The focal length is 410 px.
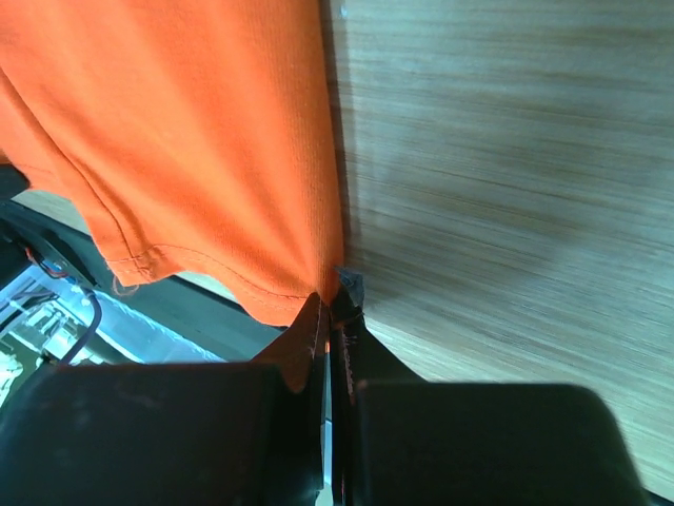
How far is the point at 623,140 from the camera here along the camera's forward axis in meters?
0.06

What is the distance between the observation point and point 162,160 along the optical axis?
0.468 ft

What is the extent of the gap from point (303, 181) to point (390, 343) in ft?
0.26

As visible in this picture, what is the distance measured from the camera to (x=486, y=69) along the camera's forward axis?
0.211 feet

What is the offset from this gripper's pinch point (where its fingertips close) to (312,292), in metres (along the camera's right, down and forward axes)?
(-0.007, -0.003, 0.002)

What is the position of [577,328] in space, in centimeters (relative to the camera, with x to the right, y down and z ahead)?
(5.7, 1.8, 9.8)

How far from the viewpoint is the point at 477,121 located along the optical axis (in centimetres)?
7.2

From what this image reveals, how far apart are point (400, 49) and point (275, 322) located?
0.13m

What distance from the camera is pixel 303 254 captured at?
0.439ft

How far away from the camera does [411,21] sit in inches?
2.56

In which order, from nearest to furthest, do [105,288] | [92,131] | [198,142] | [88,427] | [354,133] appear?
[88,427] → [354,133] → [198,142] → [92,131] → [105,288]

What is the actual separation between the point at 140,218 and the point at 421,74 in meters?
0.15

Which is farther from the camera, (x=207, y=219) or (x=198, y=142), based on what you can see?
(x=207, y=219)

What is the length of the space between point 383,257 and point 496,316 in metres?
0.03

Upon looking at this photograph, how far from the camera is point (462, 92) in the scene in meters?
0.07

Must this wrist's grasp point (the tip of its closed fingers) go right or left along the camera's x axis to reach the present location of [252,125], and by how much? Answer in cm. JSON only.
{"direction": "left", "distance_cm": 1.9}

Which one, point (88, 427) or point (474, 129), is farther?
point (474, 129)

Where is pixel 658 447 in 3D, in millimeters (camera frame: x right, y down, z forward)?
(91, 55, 116)

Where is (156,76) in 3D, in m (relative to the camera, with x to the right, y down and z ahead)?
(-0.049, -0.047, 0.110)

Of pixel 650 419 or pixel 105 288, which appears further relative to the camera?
pixel 105 288

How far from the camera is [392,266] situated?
119 millimetres

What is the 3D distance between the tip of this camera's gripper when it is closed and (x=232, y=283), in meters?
0.05

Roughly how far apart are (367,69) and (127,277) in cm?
17.3

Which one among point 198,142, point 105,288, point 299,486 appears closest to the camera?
point 299,486

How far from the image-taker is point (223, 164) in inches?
4.91

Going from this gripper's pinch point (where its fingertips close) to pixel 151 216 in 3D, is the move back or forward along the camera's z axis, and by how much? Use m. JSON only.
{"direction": "forward", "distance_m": 0.021}

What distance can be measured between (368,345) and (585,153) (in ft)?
0.19
